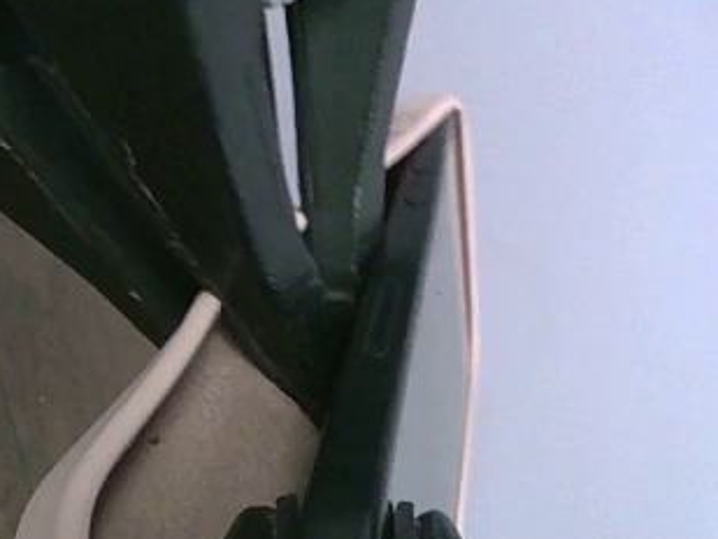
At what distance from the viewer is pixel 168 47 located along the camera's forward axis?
8.1 centimetres

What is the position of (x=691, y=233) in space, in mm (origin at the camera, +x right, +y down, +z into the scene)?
(173, -19, 474)

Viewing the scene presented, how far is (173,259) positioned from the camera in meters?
0.116

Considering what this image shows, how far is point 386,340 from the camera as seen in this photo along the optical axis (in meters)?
0.114

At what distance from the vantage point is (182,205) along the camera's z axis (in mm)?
98

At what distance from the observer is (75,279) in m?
0.396

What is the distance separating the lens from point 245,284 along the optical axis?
0.108 meters

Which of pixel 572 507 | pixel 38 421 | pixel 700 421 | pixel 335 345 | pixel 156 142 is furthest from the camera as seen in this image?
pixel 572 507

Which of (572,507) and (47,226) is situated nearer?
(47,226)

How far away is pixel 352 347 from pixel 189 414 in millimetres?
24

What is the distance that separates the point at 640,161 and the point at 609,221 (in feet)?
0.119

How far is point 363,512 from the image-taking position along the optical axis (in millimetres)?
83

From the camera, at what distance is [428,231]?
14.1cm

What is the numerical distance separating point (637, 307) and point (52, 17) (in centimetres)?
44.3

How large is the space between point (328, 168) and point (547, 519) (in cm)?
42.3

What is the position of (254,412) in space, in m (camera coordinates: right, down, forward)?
(-0.014, 0.020, 0.125)

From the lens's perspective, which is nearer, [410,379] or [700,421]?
[410,379]

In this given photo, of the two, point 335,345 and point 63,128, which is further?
point 335,345

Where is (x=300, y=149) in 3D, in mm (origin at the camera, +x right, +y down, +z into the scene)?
(-8, -17, 129)

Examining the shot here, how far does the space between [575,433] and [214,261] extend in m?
0.428

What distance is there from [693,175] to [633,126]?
1.65 inches

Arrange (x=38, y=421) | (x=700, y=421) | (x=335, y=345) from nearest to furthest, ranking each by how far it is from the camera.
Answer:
(x=335, y=345), (x=38, y=421), (x=700, y=421)

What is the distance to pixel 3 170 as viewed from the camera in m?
0.104
